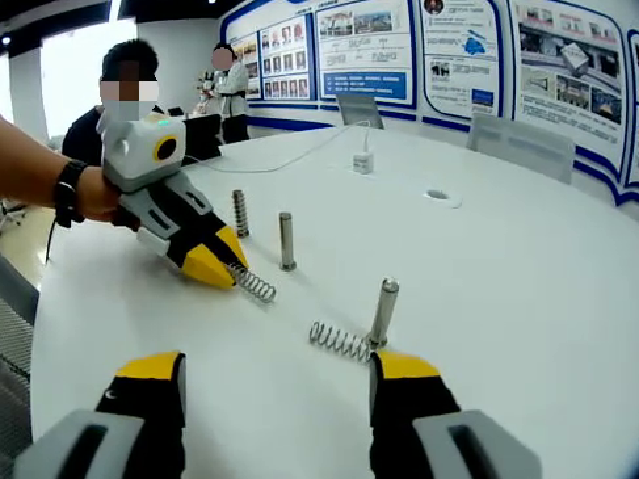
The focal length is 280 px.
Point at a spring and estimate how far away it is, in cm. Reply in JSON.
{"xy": [248, 281], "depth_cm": 24.3}
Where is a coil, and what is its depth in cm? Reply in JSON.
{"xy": [242, 225], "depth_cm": 33.2}
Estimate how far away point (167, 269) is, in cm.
28.1
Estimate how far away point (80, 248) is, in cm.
32.4
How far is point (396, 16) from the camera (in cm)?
167.8
